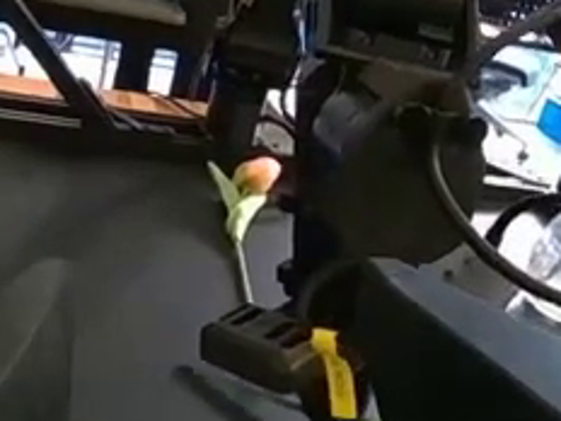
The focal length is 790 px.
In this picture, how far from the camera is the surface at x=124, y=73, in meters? Roughly 1.096 meters.
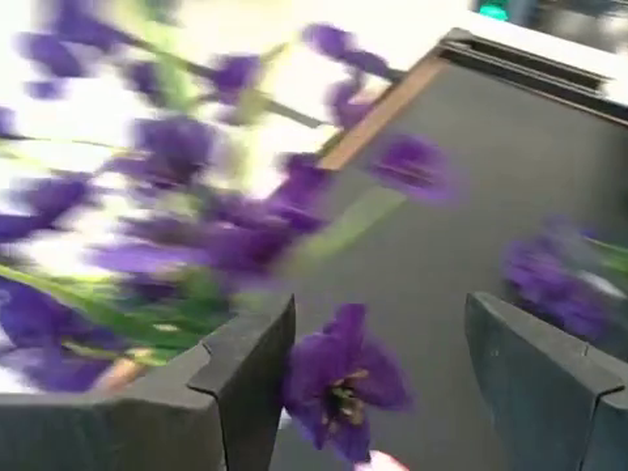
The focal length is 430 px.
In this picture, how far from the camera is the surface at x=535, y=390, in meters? Roughly 0.072 meters.
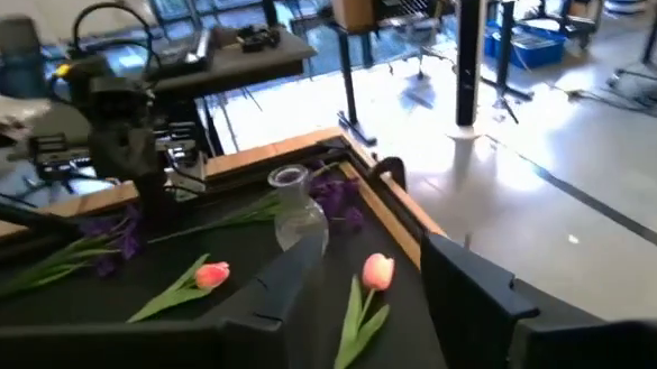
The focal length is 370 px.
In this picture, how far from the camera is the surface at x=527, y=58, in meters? Roughly 3.416 meters.
